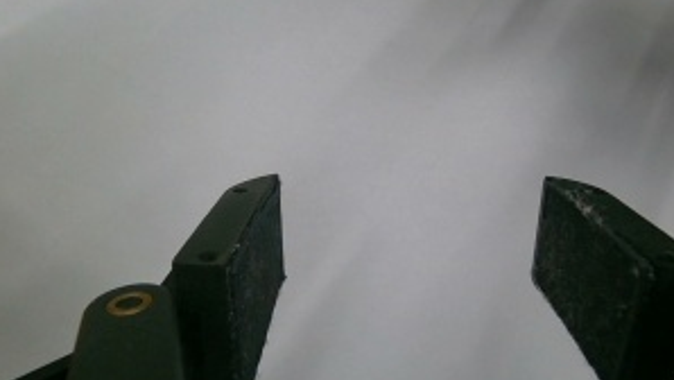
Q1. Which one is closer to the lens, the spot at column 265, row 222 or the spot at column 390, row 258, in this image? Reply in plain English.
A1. The spot at column 265, row 222 is nearer the lens.

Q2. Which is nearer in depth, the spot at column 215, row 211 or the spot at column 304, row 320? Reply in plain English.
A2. Closer: the spot at column 215, row 211

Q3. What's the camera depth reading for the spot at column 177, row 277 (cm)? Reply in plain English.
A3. Depth: 7.2 centimetres.

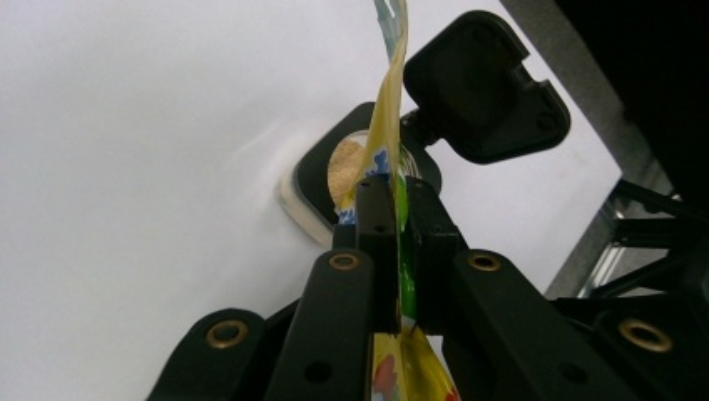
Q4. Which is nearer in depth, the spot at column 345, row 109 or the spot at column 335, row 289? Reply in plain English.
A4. Closer: the spot at column 335, row 289

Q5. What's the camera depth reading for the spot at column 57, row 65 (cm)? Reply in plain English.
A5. Depth: 22.5 centimetres.

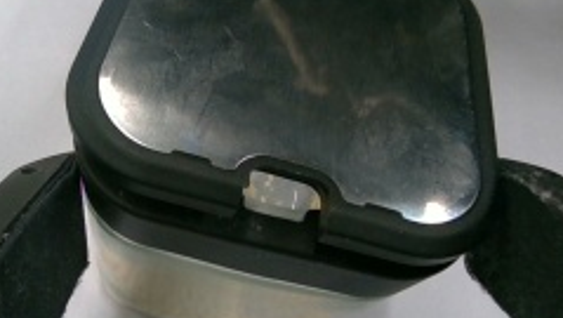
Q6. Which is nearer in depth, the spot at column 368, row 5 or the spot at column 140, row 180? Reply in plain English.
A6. Closer: the spot at column 140, row 180

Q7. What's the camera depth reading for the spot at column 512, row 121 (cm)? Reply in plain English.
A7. Depth: 22.5 centimetres.

